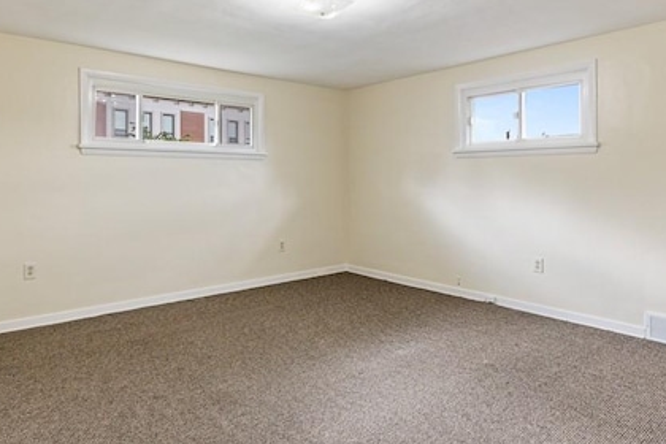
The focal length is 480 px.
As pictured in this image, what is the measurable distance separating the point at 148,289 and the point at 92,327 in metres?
0.71

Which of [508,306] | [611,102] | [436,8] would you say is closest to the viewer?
[436,8]

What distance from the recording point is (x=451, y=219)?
16.5ft

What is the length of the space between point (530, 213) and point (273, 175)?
2640 mm

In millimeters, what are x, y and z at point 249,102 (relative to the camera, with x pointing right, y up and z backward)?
(-913, 1310, -5129)

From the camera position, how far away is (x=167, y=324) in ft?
13.0

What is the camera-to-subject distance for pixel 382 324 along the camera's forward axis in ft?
13.3

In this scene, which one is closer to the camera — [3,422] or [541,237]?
[3,422]

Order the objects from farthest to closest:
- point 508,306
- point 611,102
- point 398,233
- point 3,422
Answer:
point 398,233 → point 508,306 → point 611,102 → point 3,422

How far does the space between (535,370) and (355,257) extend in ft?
10.4

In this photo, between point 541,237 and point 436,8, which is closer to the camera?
point 436,8

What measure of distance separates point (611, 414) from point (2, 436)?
2.93 m

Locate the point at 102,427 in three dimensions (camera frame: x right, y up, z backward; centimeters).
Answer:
(-111, -97, -235)

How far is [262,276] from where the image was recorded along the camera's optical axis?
537 centimetres

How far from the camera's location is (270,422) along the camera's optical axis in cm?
245

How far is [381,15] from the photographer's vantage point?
10.7ft

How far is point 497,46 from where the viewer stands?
163 inches

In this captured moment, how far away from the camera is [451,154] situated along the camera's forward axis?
4968mm

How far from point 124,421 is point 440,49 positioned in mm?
3641

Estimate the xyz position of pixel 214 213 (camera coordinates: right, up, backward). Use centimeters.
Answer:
(-122, 10, -491)

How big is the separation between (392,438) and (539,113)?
10.7 ft

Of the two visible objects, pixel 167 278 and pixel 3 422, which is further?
pixel 167 278

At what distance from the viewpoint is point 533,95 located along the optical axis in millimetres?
4413
